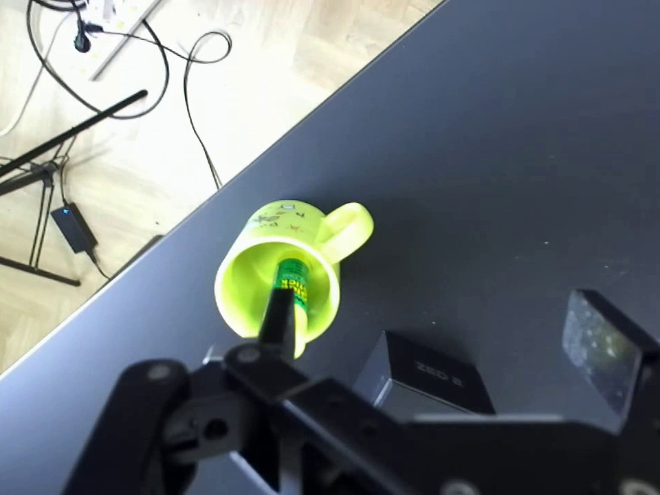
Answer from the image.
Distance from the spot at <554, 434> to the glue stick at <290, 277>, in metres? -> 0.302 m
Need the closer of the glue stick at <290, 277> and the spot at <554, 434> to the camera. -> the spot at <554, 434>
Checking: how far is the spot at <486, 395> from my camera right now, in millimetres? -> 434 mm
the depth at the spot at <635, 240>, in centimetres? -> 42.5 cm
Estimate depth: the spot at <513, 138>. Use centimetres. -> 40.0 cm
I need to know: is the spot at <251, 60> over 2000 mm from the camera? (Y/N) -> N
